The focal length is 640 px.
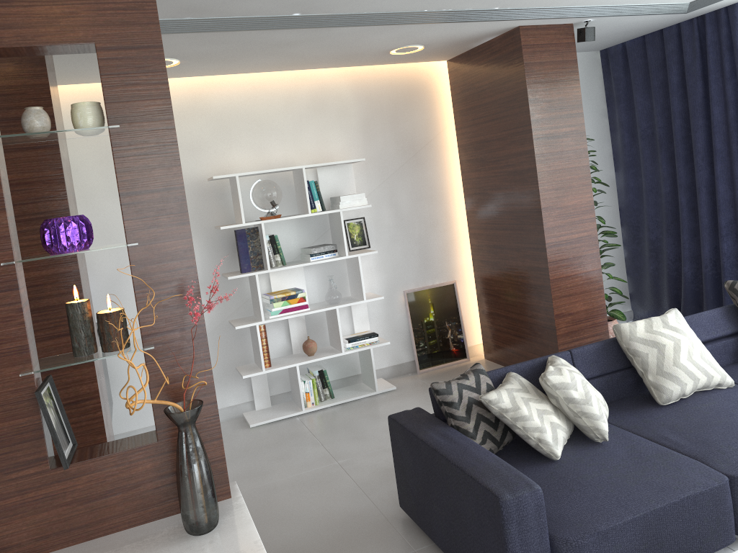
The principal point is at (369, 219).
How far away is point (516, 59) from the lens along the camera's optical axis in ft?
14.5

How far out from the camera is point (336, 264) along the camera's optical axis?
201 inches

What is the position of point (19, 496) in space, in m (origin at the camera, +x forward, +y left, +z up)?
(1.67, 0.92, -0.73)

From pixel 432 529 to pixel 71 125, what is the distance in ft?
11.4

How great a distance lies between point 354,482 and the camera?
3517mm

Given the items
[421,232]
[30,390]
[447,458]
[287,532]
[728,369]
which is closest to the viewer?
[30,390]

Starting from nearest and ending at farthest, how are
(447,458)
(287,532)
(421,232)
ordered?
(447,458)
(287,532)
(421,232)

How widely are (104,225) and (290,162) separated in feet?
4.67

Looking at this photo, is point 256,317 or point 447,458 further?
point 256,317

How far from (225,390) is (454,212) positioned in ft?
7.77

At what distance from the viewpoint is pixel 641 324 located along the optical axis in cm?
341

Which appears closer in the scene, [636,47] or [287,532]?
[287,532]

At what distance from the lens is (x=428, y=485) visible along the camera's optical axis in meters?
2.74

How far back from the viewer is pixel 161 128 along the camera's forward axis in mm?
1795

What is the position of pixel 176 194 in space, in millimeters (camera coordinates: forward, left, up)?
(1811, 549, 73)

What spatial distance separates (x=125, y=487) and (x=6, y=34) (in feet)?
4.14

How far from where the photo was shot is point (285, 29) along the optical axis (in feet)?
11.9

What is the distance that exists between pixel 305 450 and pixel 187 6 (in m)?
2.72

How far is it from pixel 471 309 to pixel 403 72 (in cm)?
212

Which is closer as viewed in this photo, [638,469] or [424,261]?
[638,469]

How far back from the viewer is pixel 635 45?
5497 mm

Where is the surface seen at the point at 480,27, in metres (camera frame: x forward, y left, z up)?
(4.23, -0.74, 1.28)

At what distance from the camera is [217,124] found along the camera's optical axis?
4760mm
